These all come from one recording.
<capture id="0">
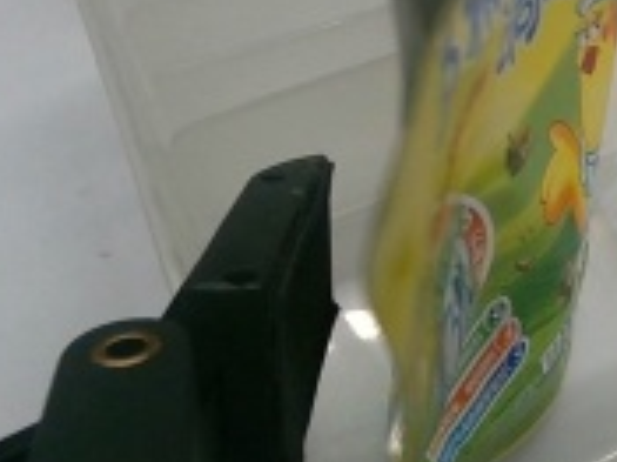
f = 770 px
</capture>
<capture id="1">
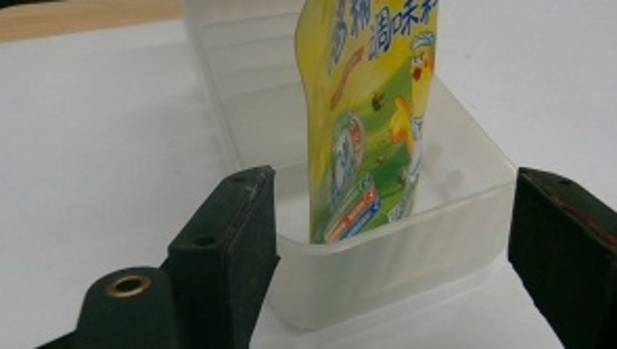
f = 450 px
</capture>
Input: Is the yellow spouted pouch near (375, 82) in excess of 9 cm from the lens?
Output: Yes.
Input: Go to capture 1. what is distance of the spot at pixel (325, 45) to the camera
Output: I'd estimate 13.4 cm.
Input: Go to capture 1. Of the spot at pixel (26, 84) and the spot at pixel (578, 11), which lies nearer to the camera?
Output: It's the spot at pixel (26, 84).
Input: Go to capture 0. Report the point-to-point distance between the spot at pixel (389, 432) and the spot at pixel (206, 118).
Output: Best guess: 10.4 cm.
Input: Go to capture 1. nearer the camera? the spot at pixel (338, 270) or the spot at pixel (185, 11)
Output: The spot at pixel (338, 270) is nearer the lens.
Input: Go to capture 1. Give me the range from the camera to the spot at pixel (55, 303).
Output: I'd say 23.0 cm.
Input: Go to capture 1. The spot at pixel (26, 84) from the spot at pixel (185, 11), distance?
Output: The distance is about 16.6 cm.
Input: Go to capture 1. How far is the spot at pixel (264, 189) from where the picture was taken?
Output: 9.6 cm from the camera.
